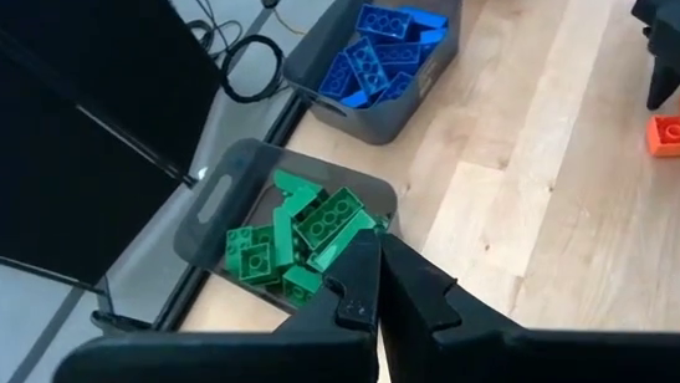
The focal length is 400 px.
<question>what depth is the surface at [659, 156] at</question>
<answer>Approx. 0.369 meters</answer>
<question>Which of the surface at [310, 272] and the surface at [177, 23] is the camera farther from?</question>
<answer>The surface at [177, 23]</answer>
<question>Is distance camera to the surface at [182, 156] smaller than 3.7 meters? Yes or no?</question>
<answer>Yes</answer>
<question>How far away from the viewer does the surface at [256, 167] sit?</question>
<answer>Approx. 0.455 meters</answer>
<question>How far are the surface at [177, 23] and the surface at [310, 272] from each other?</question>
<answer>Approx. 1.514 meters</answer>
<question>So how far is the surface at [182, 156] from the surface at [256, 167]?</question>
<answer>Approx. 1.313 meters</answer>
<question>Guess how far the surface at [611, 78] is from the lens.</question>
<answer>Approx. 0.420 meters</answer>
